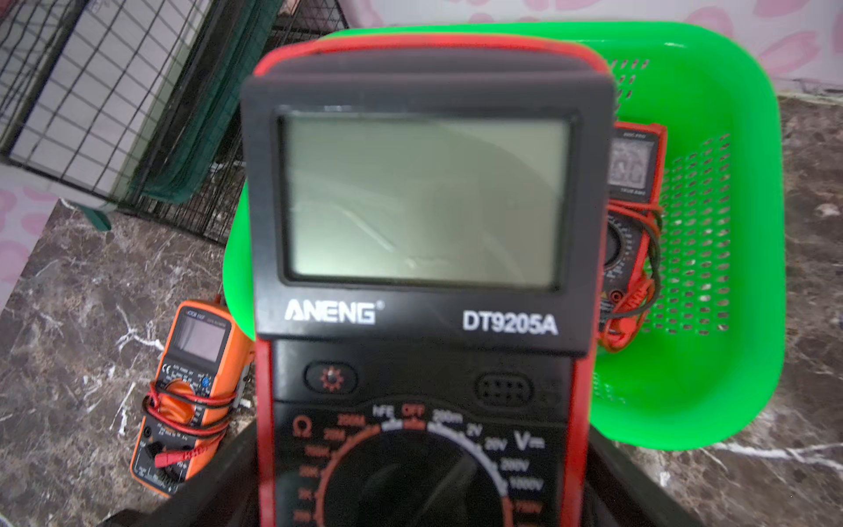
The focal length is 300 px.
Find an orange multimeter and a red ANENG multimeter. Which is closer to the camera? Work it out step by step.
Orange multimeter: at (191, 398), depth ~ 28.2 cm
Red ANENG multimeter: at (428, 147), depth ~ 5.6 cm
Depths: 5.6 < 28.2
Closer to the camera: red ANENG multimeter
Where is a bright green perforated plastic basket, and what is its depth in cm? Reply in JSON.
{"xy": [686, 387], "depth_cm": 18.3}
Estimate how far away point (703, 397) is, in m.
0.17
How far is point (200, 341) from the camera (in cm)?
30.0
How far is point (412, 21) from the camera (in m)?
0.38
